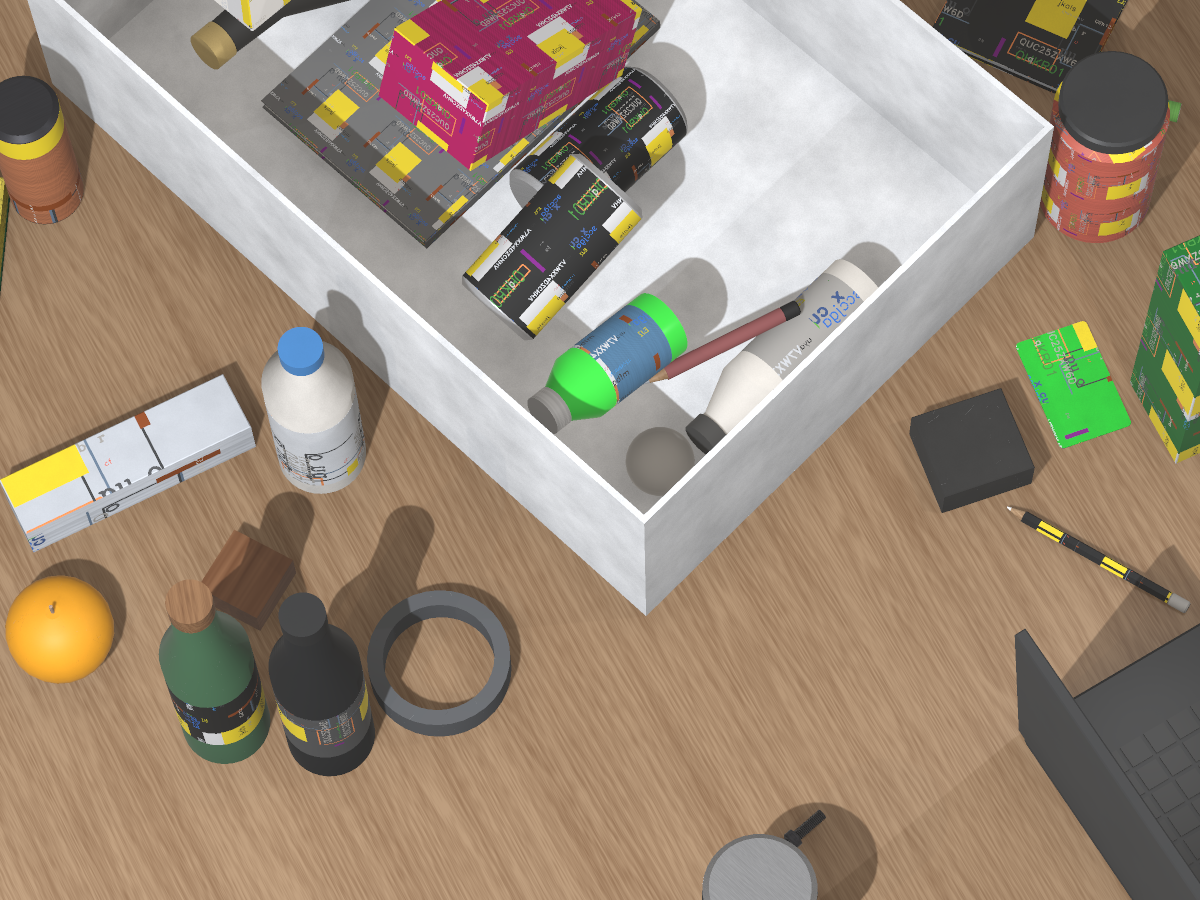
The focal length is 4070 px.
* **the block @ (248, 579) camera depth (m):** 2.79
* **the can @ (609, 134) camera depth (m):** 2.87
* **the card @ (1073, 384) camera depth (m):** 2.86
* **pixel (776, 405) camera depth (m):** 2.69
